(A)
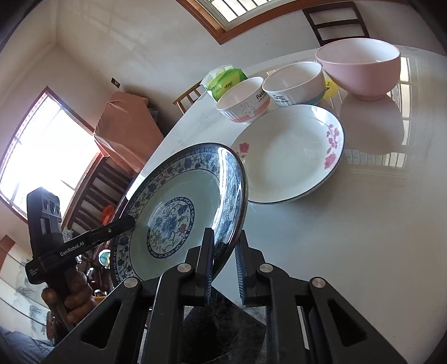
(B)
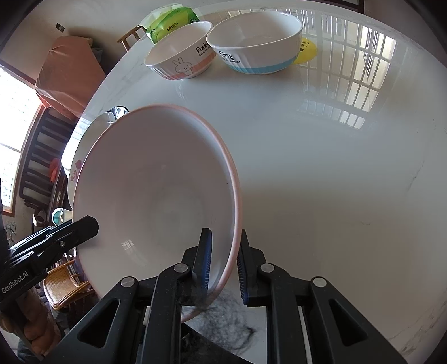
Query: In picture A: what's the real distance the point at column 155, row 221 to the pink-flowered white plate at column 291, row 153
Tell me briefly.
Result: Roughly 19.2 cm.
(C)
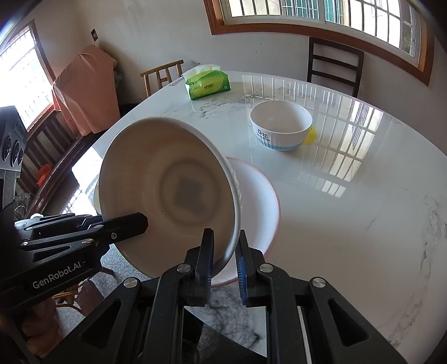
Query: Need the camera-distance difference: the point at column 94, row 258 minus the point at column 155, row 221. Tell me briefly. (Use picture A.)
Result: Around 158.6 cm deeper.
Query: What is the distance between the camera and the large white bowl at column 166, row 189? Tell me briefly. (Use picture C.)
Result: 15.0 cm or so.
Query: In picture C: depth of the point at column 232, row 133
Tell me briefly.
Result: Close to 35.9 cm.
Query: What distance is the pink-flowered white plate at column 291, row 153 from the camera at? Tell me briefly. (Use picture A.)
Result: It's 21.2 cm away.
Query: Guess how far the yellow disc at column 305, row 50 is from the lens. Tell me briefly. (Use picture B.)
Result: It's 17.3 cm away.
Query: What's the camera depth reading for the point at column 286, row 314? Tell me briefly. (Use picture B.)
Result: Its depth is about 4.7 cm.
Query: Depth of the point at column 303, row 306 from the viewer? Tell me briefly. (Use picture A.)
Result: Around 5.8 cm.
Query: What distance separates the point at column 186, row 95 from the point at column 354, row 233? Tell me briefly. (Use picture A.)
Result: Straight line: 159.7 cm.
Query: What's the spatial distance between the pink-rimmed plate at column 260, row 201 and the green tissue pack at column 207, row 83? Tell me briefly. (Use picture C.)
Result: Looks like 43.5 cm.
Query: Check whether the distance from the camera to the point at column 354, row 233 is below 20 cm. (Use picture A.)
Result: Yes.
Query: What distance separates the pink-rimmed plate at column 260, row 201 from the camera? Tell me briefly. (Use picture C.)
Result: Somewhere near 17.4 cm.
